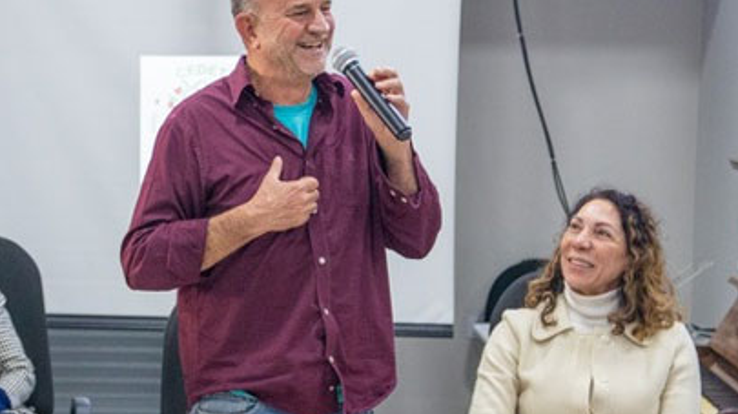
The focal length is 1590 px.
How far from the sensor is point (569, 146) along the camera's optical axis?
19.9ft

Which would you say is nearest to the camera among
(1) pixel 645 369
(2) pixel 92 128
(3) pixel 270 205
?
(3) pixel 270 205

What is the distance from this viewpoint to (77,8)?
5299mm

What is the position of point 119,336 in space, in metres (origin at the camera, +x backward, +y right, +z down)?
(-5.79, -0.92, 0.48)

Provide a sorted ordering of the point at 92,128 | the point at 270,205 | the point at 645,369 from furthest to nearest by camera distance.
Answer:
the point at 92,128, the point at 645,369, the point at 270,205

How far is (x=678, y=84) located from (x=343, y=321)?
11.7 ft

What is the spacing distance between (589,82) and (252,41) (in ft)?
11.2

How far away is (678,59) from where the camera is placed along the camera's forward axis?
239 inches

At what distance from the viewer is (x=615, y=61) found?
6062 millimetres

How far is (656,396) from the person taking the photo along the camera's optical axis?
331cm

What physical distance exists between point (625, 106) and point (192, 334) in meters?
3.57

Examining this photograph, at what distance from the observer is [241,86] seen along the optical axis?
2812mm

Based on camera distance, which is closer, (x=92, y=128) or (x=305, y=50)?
(x=305, y=50)

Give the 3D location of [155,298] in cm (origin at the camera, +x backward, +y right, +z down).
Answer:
(-529, -72, 31)

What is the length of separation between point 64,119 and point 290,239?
8.88 feet

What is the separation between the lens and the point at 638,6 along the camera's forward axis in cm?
604

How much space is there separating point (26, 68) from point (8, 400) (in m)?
1.58

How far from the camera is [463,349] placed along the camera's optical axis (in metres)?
6.04

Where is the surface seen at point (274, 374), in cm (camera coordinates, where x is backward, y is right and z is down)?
(-272, -16, 29)

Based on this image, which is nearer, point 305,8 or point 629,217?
point 305,8

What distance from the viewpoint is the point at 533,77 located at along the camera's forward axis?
238 inches

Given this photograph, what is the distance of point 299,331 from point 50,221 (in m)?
2.74

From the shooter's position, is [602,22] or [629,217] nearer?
[629,217]
